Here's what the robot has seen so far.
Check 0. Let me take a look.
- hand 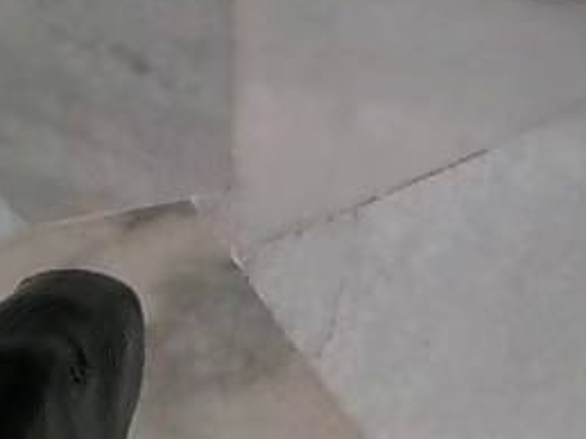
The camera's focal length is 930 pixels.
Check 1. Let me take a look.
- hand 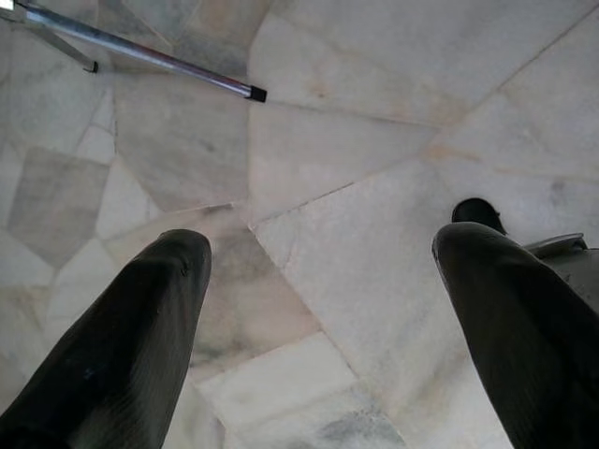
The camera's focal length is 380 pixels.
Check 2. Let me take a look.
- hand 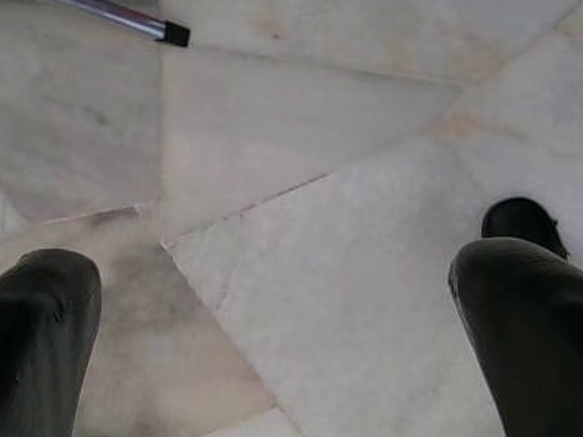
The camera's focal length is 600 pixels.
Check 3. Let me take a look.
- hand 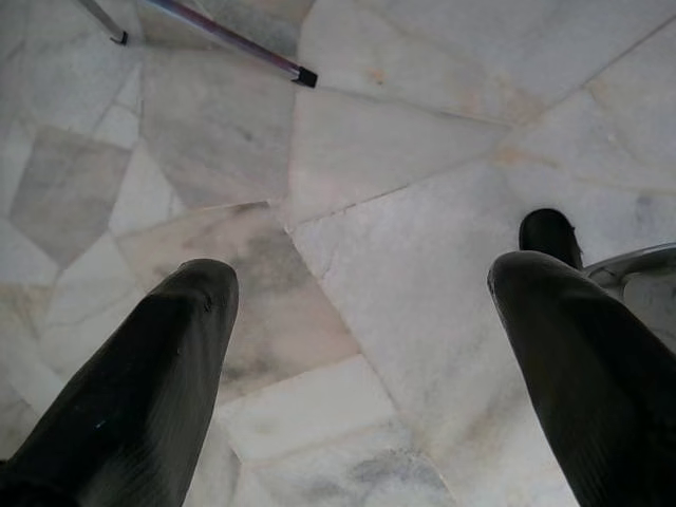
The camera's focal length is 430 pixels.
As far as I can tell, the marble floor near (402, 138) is 63.3 cm from the camera.
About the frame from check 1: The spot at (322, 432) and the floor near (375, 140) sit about 52.9 cm from each other.
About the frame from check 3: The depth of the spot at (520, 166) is 59.3 cm.
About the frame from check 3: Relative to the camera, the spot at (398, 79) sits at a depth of 63.2 cm.
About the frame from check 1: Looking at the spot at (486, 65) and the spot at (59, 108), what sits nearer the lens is the spot at (486, 65).
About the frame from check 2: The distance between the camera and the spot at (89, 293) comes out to 9.6 cm.
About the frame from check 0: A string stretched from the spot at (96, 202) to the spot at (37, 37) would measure 14.1 cm.
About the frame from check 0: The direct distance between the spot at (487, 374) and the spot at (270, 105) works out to 25.2 cm.
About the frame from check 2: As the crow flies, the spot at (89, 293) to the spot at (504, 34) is 60.2 cm.
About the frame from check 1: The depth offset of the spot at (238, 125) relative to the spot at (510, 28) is 12.3 cm.
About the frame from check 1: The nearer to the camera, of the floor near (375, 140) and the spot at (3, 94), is the floor near (375, 140).
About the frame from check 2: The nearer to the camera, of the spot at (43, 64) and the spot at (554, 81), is the spot at (554, 81).
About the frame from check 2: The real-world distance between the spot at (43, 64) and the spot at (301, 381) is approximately 48.9 cm.
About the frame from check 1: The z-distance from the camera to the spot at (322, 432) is 69.7 cm.
